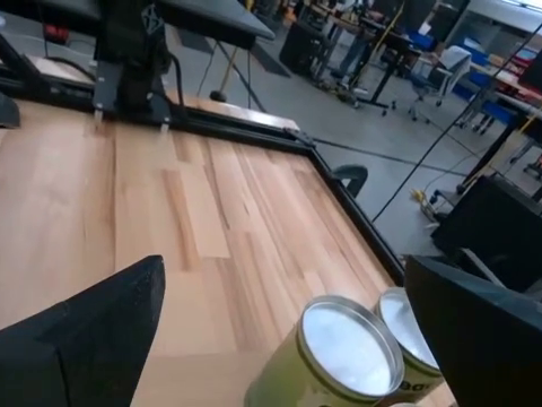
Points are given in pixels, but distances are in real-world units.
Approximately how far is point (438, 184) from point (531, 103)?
1157 mm

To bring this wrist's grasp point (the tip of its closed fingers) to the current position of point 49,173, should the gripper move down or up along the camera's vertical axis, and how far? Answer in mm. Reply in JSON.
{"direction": "up", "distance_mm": 56}

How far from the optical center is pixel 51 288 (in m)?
0.322

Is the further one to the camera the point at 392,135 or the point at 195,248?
the point at 392,135

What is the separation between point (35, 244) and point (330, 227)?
1.351 ft

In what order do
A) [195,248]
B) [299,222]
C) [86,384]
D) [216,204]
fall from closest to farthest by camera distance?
1. [86,384]
2. [195,248]
3. [216,204]
4. [299,222]

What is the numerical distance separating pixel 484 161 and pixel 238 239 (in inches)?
126.46

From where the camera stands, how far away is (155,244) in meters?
0.418

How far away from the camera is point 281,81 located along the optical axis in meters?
4.473

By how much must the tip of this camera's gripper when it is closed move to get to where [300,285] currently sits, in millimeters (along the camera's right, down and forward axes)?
(31, 84, 352)

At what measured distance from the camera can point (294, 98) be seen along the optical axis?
4.083m

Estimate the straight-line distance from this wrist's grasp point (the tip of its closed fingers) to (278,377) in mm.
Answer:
150

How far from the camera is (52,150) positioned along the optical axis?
0.478m

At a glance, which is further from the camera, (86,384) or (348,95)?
(348,95)

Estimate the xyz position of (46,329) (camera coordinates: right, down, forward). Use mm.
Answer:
(-39, 22, 61)

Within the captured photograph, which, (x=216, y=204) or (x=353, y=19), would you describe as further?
(x=353, y=19)

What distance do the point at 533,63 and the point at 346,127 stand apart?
1715 mm

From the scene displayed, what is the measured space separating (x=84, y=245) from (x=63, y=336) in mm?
357

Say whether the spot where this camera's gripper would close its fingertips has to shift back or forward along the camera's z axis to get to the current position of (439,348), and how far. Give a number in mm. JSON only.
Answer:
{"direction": "back", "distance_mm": 17}

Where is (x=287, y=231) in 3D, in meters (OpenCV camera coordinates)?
(0.024, 0.041, 0.543)

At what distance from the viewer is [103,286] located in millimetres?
80

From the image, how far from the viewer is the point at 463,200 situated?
2491 millimetres

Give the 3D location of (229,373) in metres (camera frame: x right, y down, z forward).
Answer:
(-0.032, 0.131, 0.280)

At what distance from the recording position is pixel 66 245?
1.205 feet

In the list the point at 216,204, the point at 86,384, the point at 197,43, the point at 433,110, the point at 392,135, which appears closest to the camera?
the point at 86,384

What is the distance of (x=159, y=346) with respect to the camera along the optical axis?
1.051ft

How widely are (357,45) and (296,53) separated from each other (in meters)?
0.781
